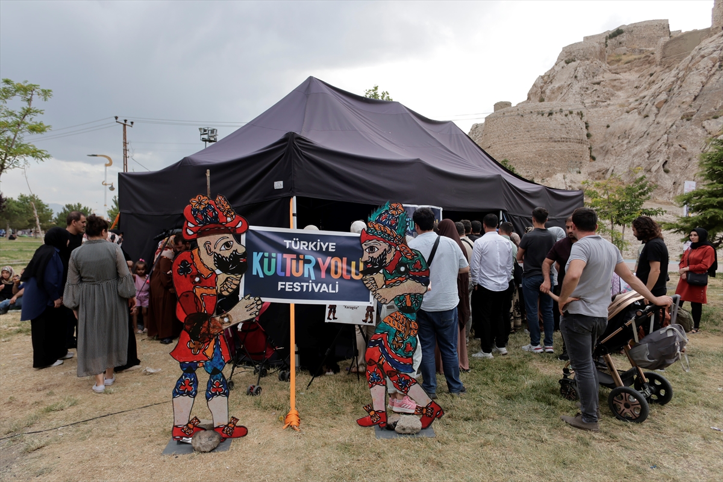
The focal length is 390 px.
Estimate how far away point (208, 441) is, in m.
2.863
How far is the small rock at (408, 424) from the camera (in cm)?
306.2
